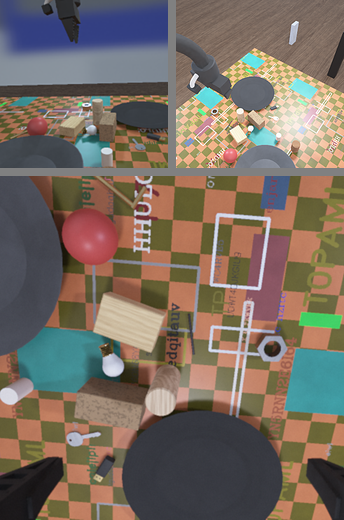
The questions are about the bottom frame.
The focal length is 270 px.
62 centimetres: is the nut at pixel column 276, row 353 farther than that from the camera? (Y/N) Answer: N
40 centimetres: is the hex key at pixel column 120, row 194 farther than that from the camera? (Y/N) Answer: N
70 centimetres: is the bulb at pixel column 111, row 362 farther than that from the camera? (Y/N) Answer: N
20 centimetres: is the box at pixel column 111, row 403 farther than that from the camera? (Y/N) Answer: Y
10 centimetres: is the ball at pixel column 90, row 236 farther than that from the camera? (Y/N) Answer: Y
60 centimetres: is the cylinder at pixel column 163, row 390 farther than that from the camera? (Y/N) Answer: N
